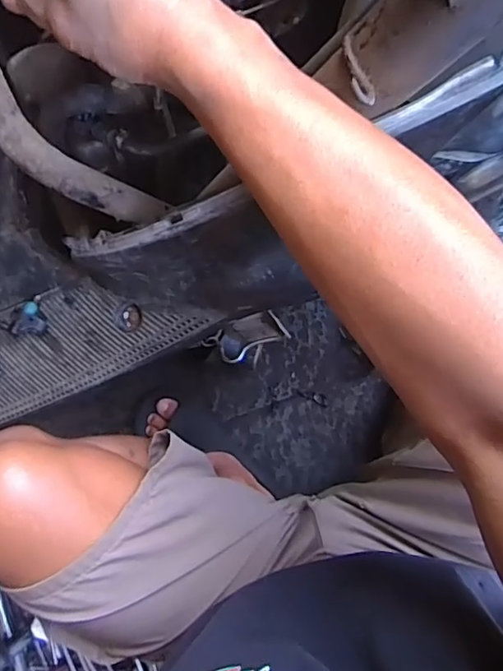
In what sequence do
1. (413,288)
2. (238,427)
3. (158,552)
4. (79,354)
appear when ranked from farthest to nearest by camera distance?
(238,427) → (79,354) → (158,552) → (413,288)

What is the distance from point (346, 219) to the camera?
23.8 cm

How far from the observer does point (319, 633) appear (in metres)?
0.334

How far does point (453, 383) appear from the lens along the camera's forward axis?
237 mm

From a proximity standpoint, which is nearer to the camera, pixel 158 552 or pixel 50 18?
pixel 50 18

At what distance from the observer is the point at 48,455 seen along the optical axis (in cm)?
40.8

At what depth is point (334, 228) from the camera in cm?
24.1

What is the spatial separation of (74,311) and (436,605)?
425 mm

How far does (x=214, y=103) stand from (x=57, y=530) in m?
0.321

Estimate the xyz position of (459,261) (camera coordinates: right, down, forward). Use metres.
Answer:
(0.089, -0.032, 0.224)

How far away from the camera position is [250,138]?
9.88 inches

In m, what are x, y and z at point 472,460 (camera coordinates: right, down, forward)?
(0.103, 0.058, 0.243)

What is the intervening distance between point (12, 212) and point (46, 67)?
210 millimetres

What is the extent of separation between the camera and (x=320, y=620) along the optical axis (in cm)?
34.3

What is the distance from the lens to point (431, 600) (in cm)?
32.4

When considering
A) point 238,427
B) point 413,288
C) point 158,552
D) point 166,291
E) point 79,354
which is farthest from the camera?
point 238,427

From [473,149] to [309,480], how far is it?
1.758ft

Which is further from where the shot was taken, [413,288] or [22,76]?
[22,76]

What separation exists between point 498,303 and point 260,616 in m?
0.269

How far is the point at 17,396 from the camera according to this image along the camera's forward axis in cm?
57.4

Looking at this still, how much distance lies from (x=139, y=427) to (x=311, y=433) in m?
0.263

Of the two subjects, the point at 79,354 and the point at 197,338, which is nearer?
the point at 197,338

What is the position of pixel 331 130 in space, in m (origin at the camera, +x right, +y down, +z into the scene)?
(0.037, -0.095, 0.242)
